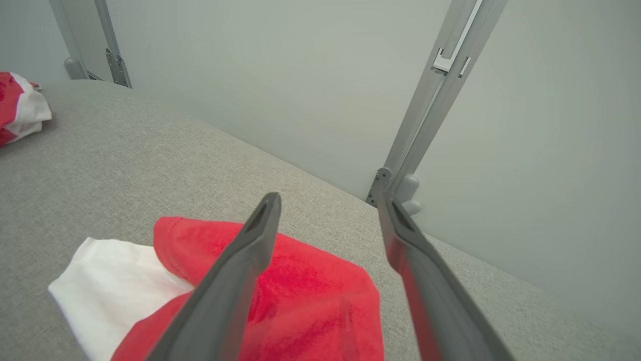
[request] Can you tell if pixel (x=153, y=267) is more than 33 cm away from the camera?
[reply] No.
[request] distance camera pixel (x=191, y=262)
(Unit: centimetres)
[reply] 16.0 cm.
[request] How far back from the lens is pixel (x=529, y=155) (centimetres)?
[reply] 44.1 cm.
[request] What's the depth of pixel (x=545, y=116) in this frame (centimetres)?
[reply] 40.2 cm.
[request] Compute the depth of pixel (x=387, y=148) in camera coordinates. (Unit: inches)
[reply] 22.2 in.
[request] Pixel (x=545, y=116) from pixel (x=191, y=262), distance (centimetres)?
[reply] 54.7 cm.
